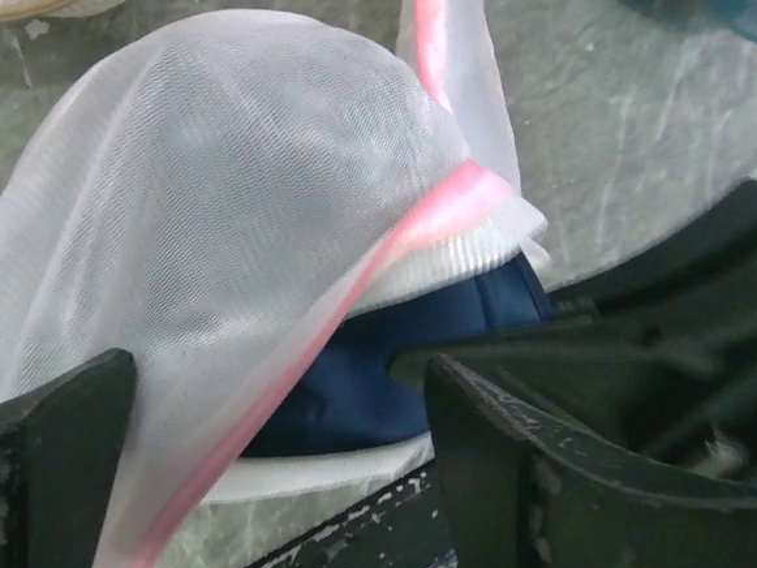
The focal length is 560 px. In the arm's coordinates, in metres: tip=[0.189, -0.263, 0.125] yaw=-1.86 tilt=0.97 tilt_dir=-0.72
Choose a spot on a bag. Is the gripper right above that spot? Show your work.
Bag: pixel (254, 193)
Going straight down, the gripper lands at: (277, 361)
Gap right in the picture ≈ -0.008 m
Gap up in the picture ≈ 0.044 m
Picture right, in the arm's axes = (cos(yaw), sin(yaw)) = (cos(-1.86), sin(-1.86)) = (-0.285, -0.958)
Picture up, in the arm's axes = (-sin(yaw), cos(yaw)) = (0.958, -0.285)
Move = gap right × picture right + gap up × picture up = -0.008 × (-0.285, -0.958) + 0.044 × (0.958, -0.285) = (0.044, -0.005) m
Goal = tip + move = (0.189, -0.263) + (0.044, -0.005) = (0.233, -0.268) m
Distance to move = √(0.044² + (-0.005)²) = 0.044 m
Lined up (within 0.02 m)? 0.044 ≥ 0.02, so no
